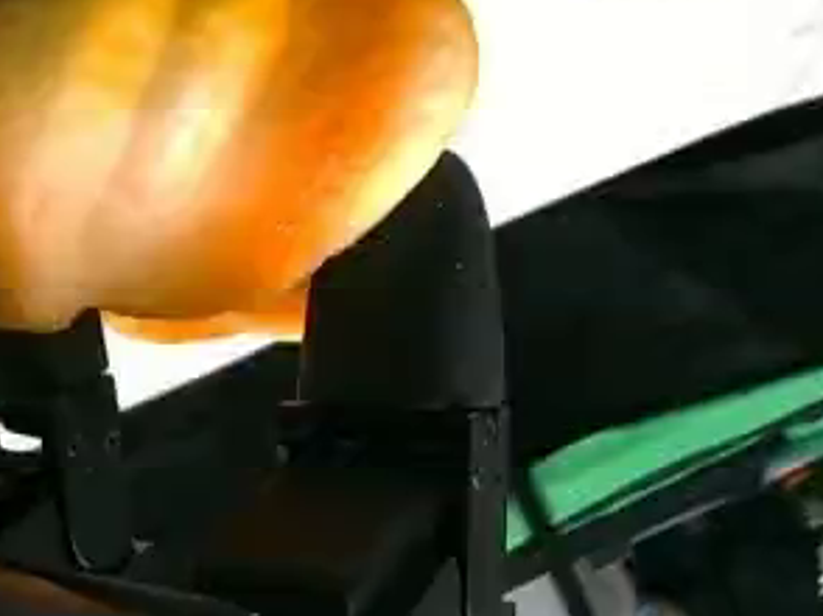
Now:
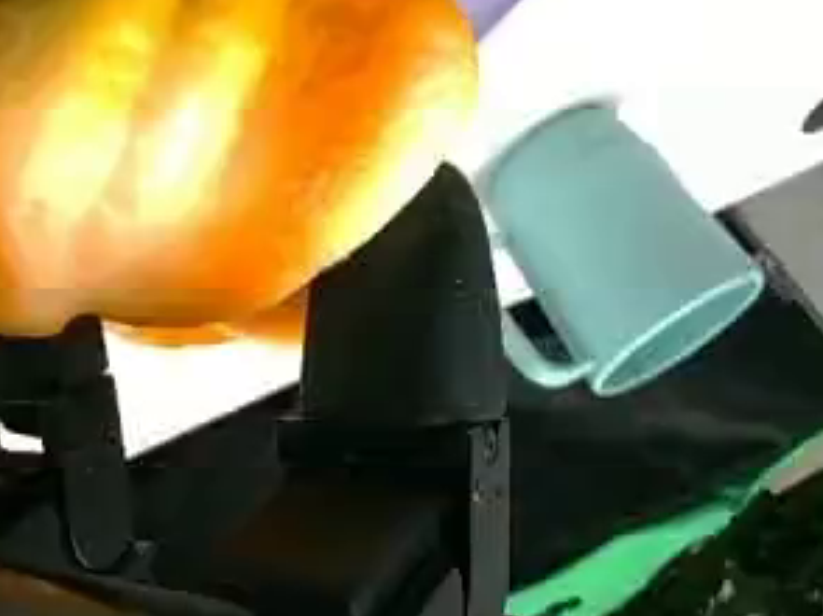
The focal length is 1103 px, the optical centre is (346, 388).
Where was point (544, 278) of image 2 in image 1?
out of view
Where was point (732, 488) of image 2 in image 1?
out of view
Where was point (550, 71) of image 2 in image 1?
out of view
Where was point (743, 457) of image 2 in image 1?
out of view
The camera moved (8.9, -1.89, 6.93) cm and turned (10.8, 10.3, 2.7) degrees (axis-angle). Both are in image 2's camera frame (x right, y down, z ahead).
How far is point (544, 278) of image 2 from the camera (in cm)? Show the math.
Same point in image 1: out of view, so can't triangulate
Depth by eye ≈ 42.8 cm
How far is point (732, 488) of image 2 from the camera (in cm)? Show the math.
Same point in image 1: out of view, so can't triangulate
Depth by eye ≈ 100.9 cm
